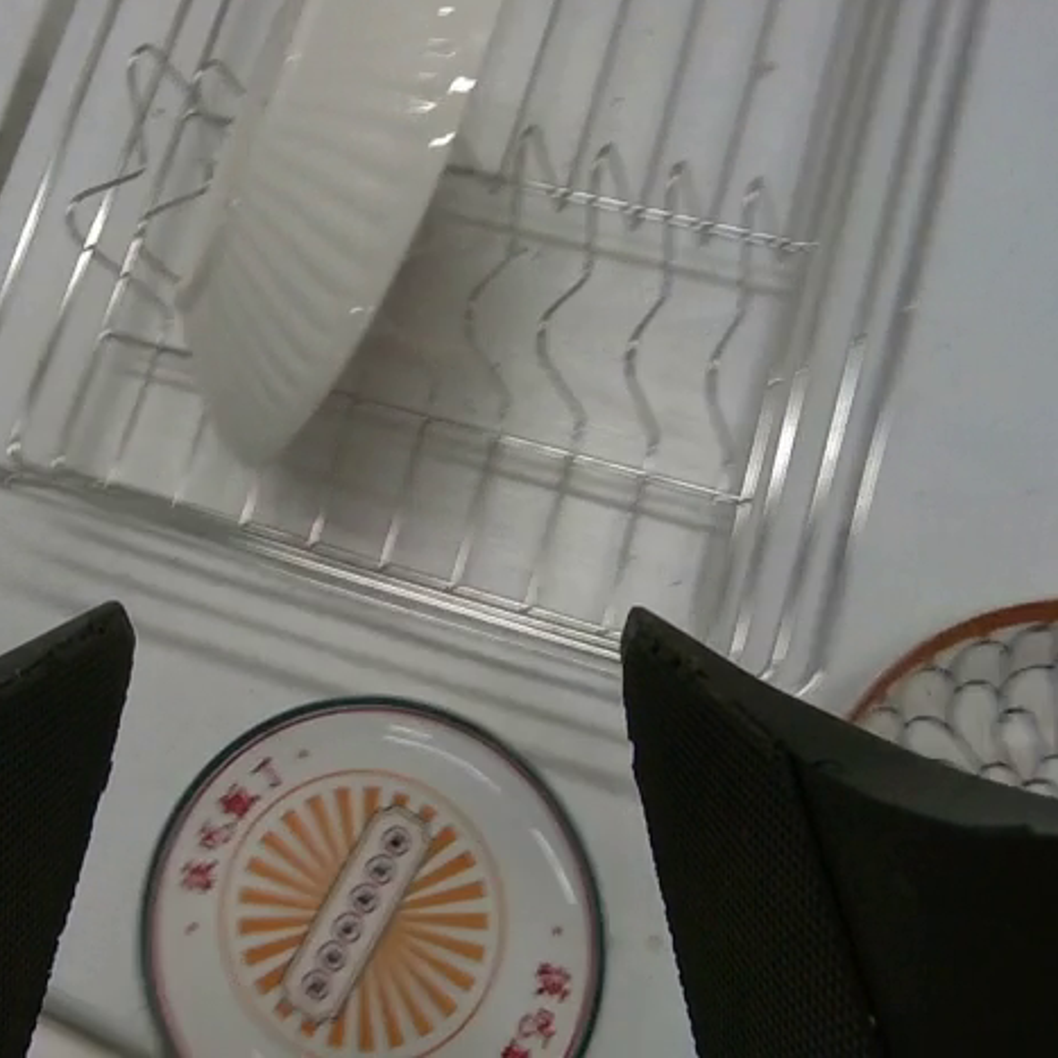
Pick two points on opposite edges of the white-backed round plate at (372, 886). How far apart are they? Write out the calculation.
True size ≈ 17.7 cm
Edge pixels: (150, 877), (592, 877)
Size in the image = 592 - 150 = 442 px
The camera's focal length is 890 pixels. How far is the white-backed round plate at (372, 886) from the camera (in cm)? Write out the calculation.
Distance from the camera = focal length × true size / size in the image = 890 × 17.7 / 442 = 35.6 cm
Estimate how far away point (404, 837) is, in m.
0.351
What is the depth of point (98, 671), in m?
0.133
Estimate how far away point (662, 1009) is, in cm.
33.6
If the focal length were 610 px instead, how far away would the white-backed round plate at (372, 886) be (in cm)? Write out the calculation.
Distance from the camera = focal length × true size / size in the image = 610 × 17.7 / 442 = 24.4 cm
